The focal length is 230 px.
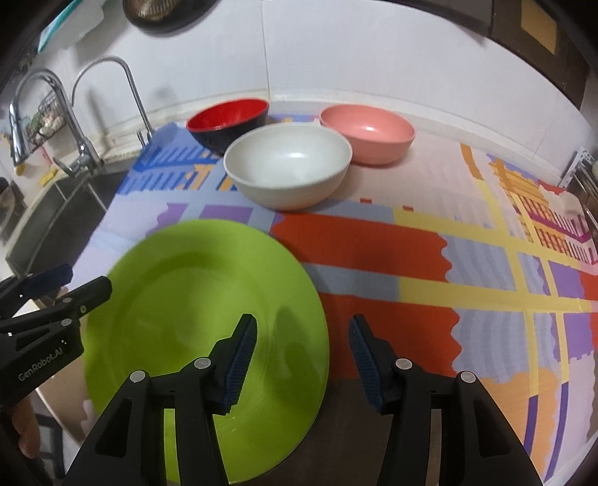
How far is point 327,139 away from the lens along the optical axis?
236mm

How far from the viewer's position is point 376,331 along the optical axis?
0.538 ft

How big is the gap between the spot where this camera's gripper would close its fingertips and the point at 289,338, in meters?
0.024

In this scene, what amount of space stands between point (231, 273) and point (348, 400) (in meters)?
0.133

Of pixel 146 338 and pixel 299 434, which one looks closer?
pixel 299 434

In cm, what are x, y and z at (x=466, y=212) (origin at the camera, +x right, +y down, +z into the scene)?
(20.6, -5.7, 23.3)

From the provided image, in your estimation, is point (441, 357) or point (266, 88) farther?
point (266, 88)

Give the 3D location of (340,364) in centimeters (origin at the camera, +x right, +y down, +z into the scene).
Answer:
(2.7, 7.7, 15.2)

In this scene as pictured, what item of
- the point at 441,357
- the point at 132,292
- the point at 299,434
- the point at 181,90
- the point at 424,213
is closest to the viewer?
the point at 299,434

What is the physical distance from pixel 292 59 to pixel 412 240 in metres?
0.341

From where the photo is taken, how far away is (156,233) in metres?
0.192

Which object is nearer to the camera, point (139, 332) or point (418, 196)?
point (139, 332)

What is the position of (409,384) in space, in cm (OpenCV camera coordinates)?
(3.6, 4.3, 6.3)

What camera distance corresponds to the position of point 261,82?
0.319m

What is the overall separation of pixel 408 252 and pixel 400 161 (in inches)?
6.27

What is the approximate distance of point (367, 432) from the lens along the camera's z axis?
0.399ft

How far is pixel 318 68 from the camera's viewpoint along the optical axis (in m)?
0.287

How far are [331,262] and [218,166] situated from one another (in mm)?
213

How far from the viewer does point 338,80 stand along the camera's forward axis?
300 millimetres

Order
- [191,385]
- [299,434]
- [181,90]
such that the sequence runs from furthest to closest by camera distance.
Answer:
[181,90] → [299,434] → [191,385]

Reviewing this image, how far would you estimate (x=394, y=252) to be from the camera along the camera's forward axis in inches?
8.00

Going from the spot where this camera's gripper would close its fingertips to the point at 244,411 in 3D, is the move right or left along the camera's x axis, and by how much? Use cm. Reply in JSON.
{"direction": "left", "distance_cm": 3.9}

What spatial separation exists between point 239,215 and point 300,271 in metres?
0.109

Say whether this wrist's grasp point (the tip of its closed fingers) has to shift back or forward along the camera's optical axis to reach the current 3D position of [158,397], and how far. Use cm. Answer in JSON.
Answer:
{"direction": "back", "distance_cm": 7.0}

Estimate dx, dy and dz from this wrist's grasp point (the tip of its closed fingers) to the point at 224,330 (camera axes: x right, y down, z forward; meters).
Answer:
(-0.061, 0.019, 0.032)

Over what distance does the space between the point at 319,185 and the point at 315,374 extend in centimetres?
14.4

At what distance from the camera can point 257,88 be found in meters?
0.329
